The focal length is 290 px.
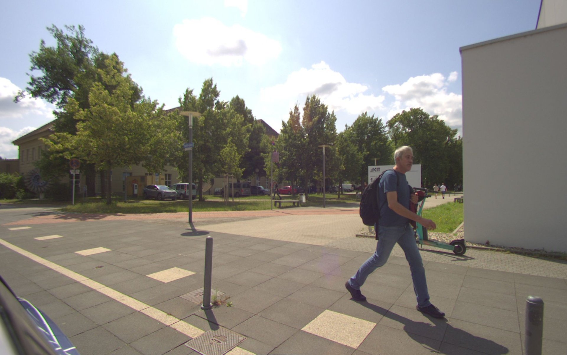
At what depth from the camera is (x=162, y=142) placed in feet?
58.3

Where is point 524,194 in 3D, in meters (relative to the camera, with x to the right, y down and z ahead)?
(5.08, 0.36, 6.10)

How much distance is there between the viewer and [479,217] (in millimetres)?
6522

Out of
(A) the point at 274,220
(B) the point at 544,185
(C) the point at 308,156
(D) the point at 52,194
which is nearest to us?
(B) the point at 544,185

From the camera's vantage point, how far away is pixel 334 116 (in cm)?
2590

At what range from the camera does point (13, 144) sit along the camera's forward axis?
43.7 m

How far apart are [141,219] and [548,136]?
1279cm

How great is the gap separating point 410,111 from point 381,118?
31388 millimetres

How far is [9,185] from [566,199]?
4384 centimetres

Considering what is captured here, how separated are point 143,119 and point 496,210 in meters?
19.0

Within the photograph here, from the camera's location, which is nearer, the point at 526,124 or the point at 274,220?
the point at 526,124

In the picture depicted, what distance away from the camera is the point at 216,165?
21.3m

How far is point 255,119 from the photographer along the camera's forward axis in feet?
150

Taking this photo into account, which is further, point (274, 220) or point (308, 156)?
point (308, 156)

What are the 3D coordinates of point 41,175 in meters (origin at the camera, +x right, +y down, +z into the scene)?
(-20.68, -0.12, 25.61)

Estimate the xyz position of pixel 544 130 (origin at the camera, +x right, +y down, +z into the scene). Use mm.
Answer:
(5319, -907, 5911)

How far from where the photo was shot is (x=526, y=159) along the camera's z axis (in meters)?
6.06

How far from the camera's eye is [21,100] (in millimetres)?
29833

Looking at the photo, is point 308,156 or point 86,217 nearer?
point 86,217

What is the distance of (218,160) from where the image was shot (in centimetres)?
2218

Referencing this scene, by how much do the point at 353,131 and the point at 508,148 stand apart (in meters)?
30.8

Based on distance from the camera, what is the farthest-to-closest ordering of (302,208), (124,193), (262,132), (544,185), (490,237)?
1. (262,132)
2. (124,193)
3. (302,208)
4. (490,237)
5. (544,185)

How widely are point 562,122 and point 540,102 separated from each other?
0.55 meters
